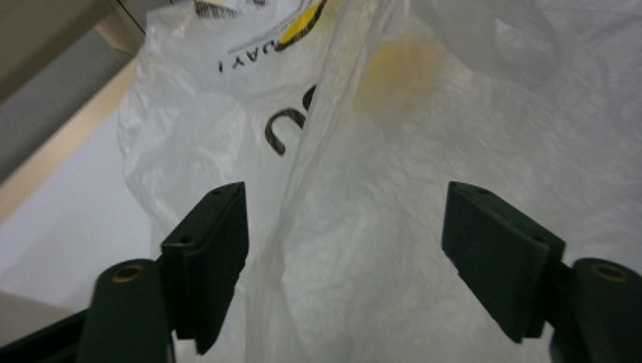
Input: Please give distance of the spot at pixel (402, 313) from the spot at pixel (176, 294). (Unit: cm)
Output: 13.7 cm
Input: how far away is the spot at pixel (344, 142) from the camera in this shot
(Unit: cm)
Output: 22.2 cm
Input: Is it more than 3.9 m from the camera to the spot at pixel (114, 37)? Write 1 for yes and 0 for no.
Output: 0
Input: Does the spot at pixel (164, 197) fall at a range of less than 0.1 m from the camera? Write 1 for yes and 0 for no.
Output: 0
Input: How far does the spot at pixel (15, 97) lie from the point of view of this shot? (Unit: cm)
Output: 189.5 cm
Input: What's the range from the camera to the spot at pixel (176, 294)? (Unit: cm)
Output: 6.9 cm
